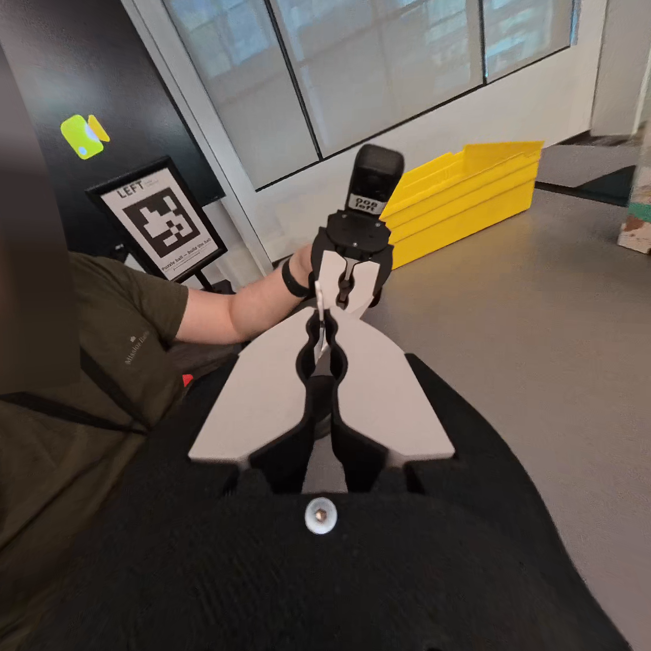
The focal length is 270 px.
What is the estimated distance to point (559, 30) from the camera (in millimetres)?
2247

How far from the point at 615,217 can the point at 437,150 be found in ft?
9.078

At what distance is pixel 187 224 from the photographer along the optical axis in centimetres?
86.4

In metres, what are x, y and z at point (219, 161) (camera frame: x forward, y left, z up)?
(2.512, 0.978, 1.508)

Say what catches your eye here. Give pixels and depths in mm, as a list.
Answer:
- grey worktop [528, 352]: 273 mm
- yellow bin [468, 204]: 454 mm

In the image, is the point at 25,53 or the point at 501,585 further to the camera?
the point at 25,53

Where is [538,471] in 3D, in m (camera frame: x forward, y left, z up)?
(0.198, -0.155, -0.106)

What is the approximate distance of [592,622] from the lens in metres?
0.041

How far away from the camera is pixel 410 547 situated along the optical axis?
4.6 centimetres

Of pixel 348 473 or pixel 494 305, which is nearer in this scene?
pixel 348 473

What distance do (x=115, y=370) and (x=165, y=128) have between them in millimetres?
1286

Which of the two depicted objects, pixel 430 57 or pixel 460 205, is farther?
pixel 430 57

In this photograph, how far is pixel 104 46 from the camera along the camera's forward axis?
3.398ft

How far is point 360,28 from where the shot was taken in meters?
2.179

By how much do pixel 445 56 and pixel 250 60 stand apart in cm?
162.3

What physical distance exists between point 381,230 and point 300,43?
288.5 centimetres

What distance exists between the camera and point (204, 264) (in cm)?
92.2

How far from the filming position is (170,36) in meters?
2.071
